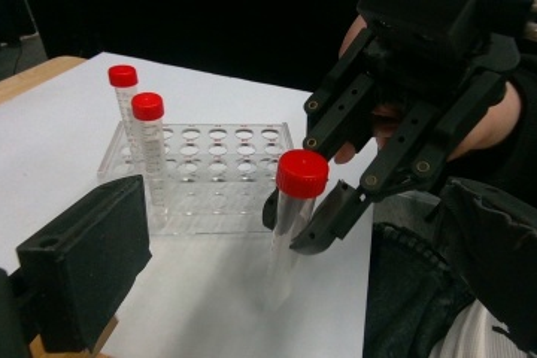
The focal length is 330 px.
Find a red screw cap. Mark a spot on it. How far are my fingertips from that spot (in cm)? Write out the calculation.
Where the fingertips would meet: at (288, 200), depth ≈ 11.4 cm
Red screw cap: at (148, 106), depth ≈ 21.4 cm
Forward = object depth − fingertip depth = 21.4 − 11.4 = 10.0 cm
Right of the fingertips ≈ -8.4 cm
Down from the fingertips ≈ -5.6 cm
Straight-line distance = √(forward² + right² + down²) = √(10.0² + (-8.4)² + (-5.6)²) = 14.2 cm
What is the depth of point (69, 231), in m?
0.067
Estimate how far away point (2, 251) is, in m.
0.267
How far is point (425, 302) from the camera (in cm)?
30.0
